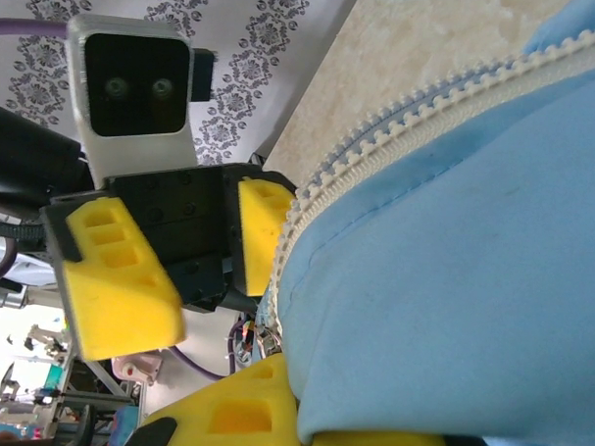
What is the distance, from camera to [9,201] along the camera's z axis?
0.210 meters

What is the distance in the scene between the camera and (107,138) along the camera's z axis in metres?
0.170

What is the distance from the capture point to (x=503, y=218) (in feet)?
0.184

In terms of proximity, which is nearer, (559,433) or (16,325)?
(559,433)

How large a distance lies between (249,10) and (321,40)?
0.121 meters

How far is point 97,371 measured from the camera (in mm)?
3360

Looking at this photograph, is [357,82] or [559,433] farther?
[357,82]

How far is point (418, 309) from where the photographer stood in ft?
0.180

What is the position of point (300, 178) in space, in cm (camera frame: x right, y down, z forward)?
(0.4, -5.7, 50.1)

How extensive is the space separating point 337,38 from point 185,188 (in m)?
0.446

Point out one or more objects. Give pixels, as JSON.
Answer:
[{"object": "zipper teeth", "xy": [395, 109]}]

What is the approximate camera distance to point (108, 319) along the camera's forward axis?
115 millimetres

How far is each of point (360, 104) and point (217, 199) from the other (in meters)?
0.286

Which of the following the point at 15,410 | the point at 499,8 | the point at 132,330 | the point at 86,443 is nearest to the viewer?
the point at 132,330

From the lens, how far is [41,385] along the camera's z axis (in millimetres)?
2886

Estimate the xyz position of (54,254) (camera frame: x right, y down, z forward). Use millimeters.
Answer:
(-81, 10, 127)

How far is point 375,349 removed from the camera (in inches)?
2.14

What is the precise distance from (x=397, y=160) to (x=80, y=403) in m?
3.286
